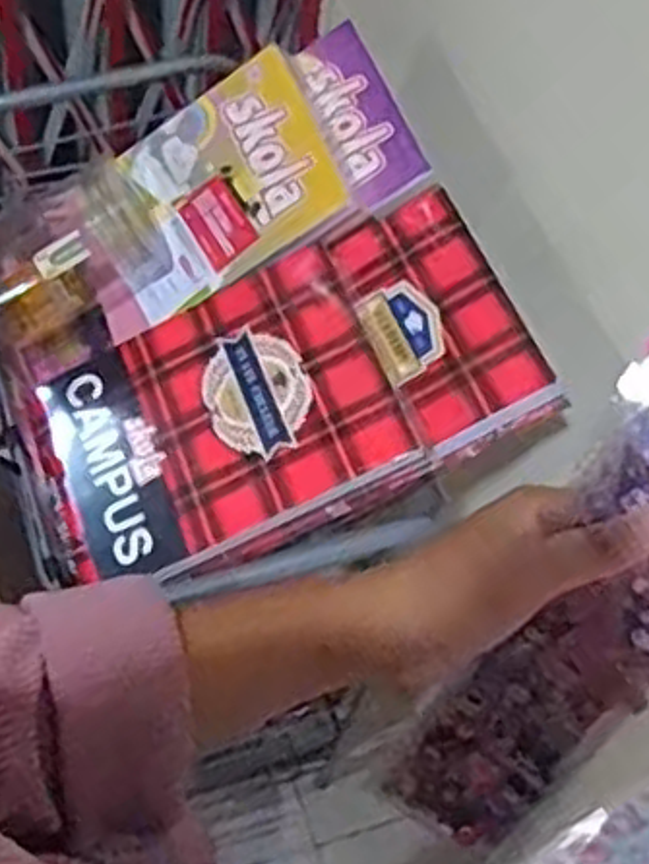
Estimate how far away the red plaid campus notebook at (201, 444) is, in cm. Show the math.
Edge pixels: (63, 521), (378, 365)
Actual span: about 24.1 cm
Apparent span = sqrt((378 - 63)^2 + (521 - 365)^2) = 352 px
Focal length: about 1110 px
Depth = focal length * actual span / apparent span = 1110 * 24.1 / 352 = 76.0 cm
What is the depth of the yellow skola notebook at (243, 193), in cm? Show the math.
Edge pixels: (103, 305), (340, 165)
Actual span: about 21.0 cm
Apparent span = sqrt((340 - 103)^2 + (305 - 165)^2) = 275 px
Depth = focal length * actual span / apparent span = 1110 * 21.0 / 275 = 84.8 cm
